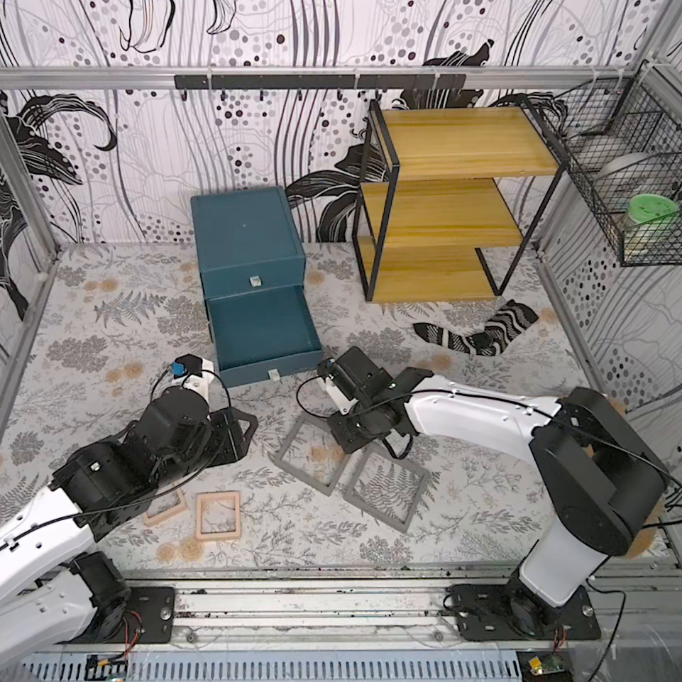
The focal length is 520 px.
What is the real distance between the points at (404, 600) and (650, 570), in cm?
39.6
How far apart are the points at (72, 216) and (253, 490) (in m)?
0.750
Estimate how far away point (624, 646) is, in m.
0.719
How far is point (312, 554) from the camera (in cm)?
80.9
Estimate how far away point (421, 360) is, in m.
1.040
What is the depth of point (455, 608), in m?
0.752
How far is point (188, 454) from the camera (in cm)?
58.1
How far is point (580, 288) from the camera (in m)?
1.148
